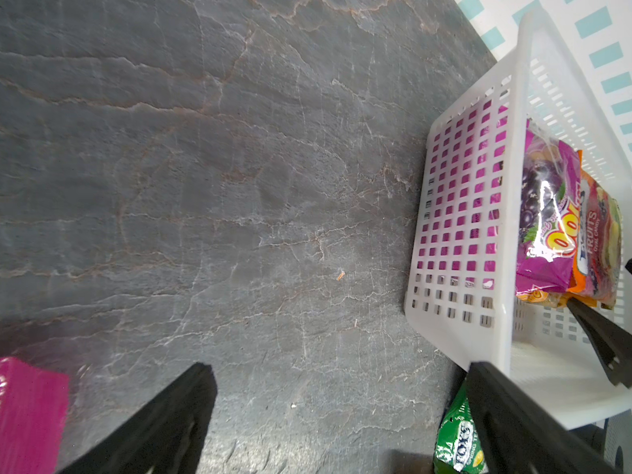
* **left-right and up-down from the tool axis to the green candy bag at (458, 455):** Right by 4.8 in, then down by 8.8 in
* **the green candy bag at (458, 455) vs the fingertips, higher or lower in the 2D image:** Lower
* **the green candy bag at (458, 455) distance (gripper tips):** 10.5 in
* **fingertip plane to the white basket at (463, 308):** 2.8 in
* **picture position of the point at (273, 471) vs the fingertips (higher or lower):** Lower
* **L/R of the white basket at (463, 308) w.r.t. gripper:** Right
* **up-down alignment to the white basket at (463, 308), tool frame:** Down by 1.3 in
